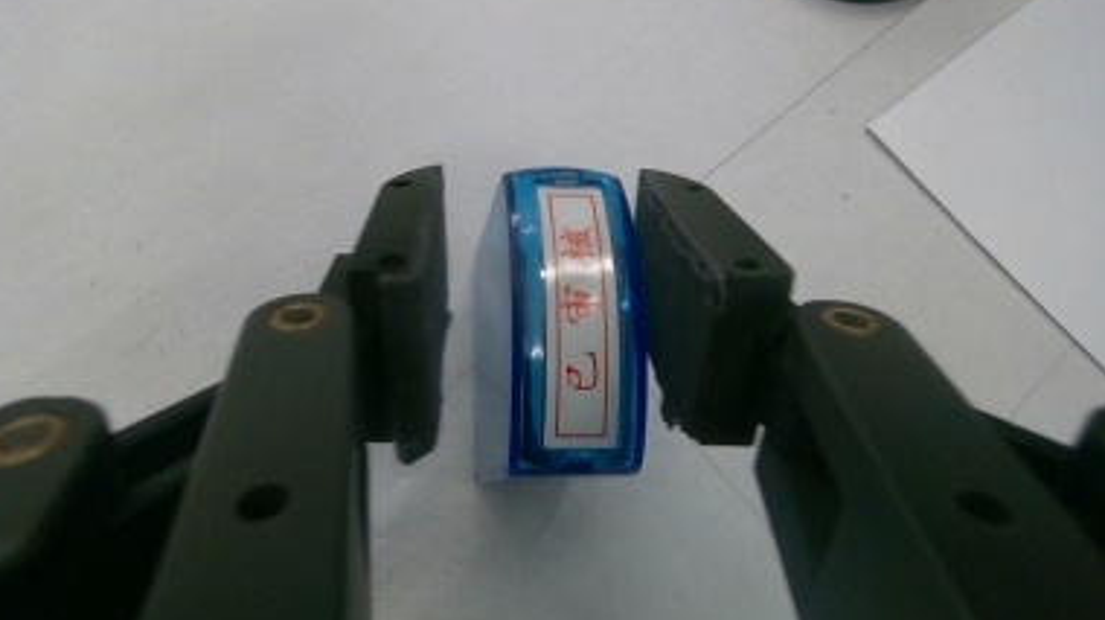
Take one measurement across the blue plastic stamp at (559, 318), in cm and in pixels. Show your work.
Real size ~ 4.7 cm
Edges: (559, 170), (559, 473)
Apparent size = 473 - 170 = 303 px
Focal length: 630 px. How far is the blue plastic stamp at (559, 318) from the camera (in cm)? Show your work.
Depth = focal length * real size / apparent size = 630 * 4.7 / 303 = 9.8 cm
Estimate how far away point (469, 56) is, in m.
0.167
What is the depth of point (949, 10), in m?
0.188
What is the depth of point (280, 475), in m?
0.055
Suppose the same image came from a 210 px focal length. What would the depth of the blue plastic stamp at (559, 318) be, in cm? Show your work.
Depth = focal length * real size / apparent size = 210 * 4.7 / 303 = 3.3 cm
